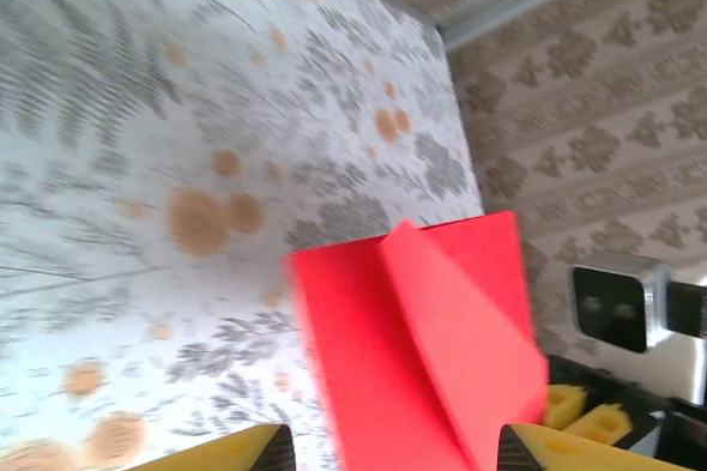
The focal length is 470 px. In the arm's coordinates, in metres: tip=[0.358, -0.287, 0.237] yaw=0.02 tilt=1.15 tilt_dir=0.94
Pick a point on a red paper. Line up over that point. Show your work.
Red paper: pixel (420, 327)
Spot straight below the gripper: (18, 449)
Offset right in the picture ≈ 0.036 m
Offset up in the picture ≈ 0.034 m
Picture right, in the arm's axes = (cos(yaw), sin(yaw)) = (cos(0.02), sin(0.02)) = (1.000, 0.020)
Picture up, in the arm's axes = (-sin(yaw), cos(yaw)) = (-0.020, 1.000)
Move = offset right × picture right + offset up × picture up = 0.036 × (1.000, 0.020) + 0.034 × (-0.020, 1.000) = (0.035, 0.035) m
Target = tip + move = (0.358, -0.287) + (0.035, 0.035) = (0.393, -0.252) m
Distance to move = √(0.035² + 0.035²) = 0.049 m
Lined up before the move (within 0.02 m)? 0.049 ≥ 0.02, so no
